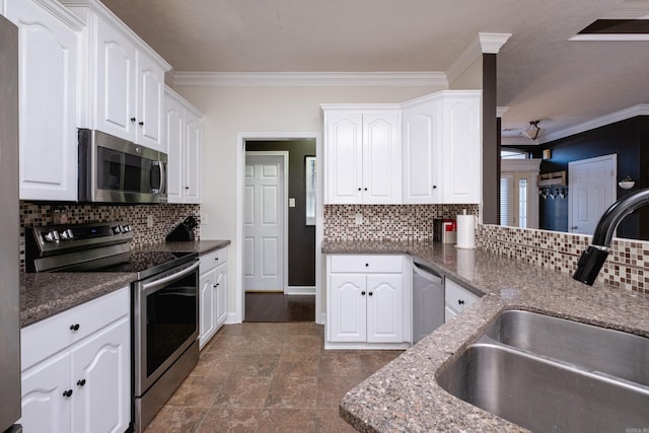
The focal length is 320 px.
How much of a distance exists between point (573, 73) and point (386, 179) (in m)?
2.47

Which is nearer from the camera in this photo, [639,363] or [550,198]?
[639,363]

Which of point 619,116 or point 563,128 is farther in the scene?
point 563,128

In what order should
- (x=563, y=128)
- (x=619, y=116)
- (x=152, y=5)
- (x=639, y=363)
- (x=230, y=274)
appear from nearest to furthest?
(x=639, y=363), (x=152, y=5), (x=230, y=274), (x=619, y=116), (x=563, y=128)

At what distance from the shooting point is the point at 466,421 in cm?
47

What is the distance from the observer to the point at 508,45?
107 inches

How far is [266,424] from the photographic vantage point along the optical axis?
1779 millimetres

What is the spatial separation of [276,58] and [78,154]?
1.95 meters

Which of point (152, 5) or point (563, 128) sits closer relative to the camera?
point (152, 5)

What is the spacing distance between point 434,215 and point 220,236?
2261mm

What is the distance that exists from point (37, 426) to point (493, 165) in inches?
124

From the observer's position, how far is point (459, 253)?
241cm

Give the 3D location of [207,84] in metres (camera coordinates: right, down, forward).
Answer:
(-1.24, -1.40, 3.34)

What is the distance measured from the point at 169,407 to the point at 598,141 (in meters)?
6.91

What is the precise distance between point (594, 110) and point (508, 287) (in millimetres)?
5080

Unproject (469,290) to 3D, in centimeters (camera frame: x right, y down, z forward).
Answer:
(71, 36, 154)

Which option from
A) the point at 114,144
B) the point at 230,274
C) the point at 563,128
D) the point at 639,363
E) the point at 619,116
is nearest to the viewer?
the point at 639,363

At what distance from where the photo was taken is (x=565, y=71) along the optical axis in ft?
11.0

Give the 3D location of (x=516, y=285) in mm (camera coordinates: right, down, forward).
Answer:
(832, 298, 1364)

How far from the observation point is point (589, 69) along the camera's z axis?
3.31 m

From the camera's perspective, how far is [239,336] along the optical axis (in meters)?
3.02

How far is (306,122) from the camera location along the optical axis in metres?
3.33

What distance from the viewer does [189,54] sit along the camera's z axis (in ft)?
9.45
